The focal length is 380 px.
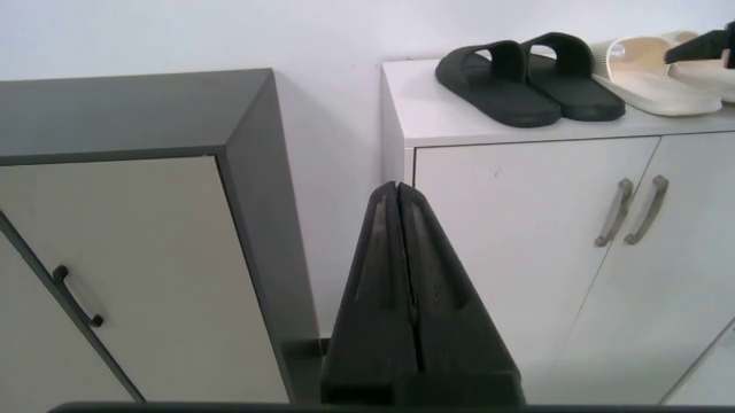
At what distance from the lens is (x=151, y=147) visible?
0.392 meters

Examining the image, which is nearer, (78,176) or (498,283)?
(78,176)

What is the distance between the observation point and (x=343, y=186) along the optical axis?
0.810 metres

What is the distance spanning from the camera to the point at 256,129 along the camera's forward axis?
516 millimetres

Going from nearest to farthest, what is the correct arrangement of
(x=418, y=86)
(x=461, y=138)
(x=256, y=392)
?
(x=461, y=138) < (x=418, y=86) < (x=256, y=392)

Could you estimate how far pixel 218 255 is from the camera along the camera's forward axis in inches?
18.86

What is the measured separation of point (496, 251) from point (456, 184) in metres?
0.133

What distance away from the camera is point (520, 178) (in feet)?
1.419

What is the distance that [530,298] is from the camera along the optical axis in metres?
0.571

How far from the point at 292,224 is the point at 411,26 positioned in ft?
1.385

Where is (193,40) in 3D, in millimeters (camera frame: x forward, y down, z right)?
(620, -282, -283)

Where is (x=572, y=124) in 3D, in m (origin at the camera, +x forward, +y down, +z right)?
(0.415, -0.096, 0.232)

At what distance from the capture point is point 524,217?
47.0 centimetres

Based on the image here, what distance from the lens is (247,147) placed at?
0.469 m

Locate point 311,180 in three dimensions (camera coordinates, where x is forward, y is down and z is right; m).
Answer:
(0.799, -0.063, -0.112)

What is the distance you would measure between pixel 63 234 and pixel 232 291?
0.700 feet

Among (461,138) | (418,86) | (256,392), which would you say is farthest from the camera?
(256,392)

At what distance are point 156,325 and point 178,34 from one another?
0.467 m

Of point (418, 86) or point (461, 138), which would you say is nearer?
point (461, 138)

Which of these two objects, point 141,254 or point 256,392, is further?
point 256,392

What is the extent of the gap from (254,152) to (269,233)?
0.426ft

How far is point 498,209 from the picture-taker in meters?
0.459

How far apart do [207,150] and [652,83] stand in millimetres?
549
